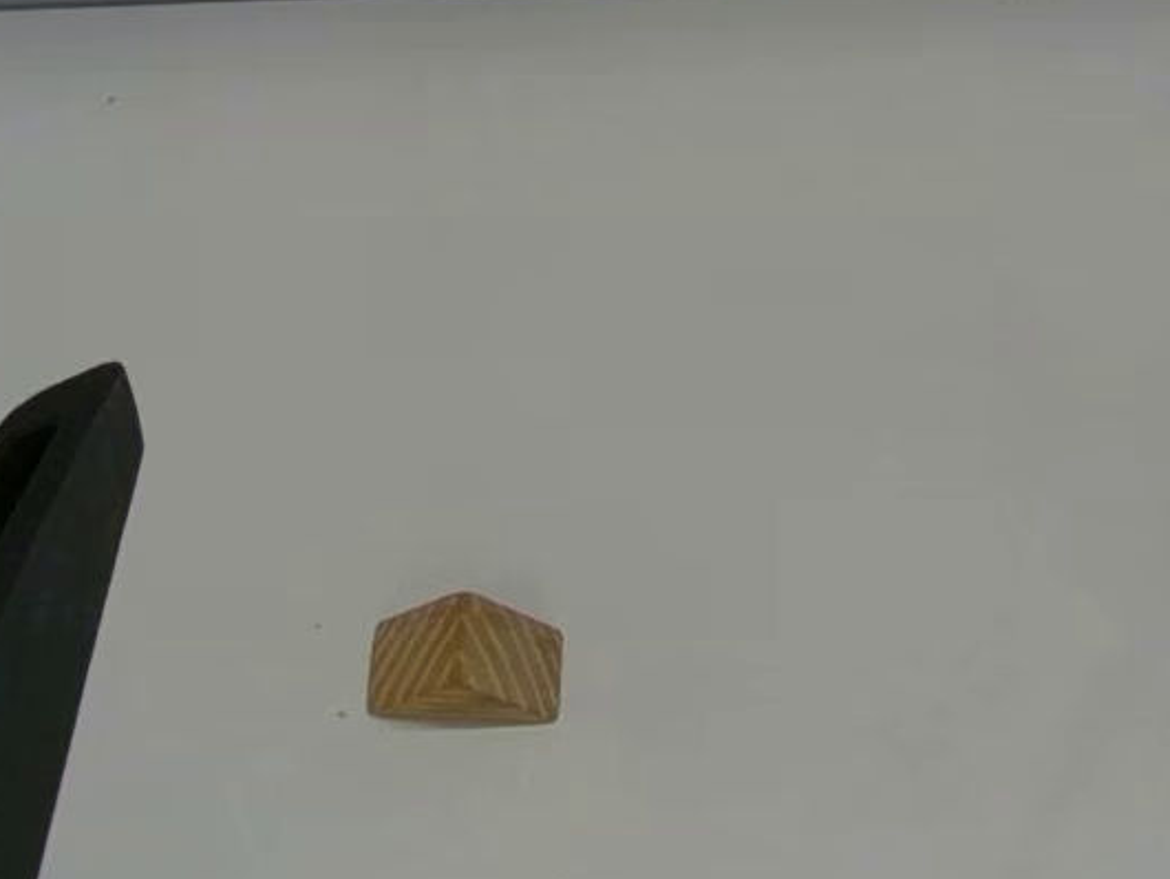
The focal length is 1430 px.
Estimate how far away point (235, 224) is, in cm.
42.9
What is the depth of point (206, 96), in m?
0.454
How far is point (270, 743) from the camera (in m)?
0.352
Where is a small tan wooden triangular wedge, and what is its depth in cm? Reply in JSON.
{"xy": [464, 661], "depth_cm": 34.0}
